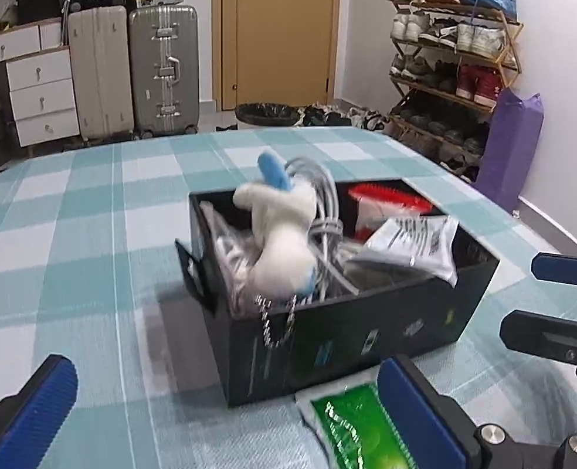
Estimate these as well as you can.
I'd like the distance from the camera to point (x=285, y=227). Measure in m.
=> 0.19
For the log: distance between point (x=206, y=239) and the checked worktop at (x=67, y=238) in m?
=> 0.19
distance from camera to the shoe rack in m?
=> 1.30
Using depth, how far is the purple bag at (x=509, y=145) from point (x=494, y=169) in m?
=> 0.13
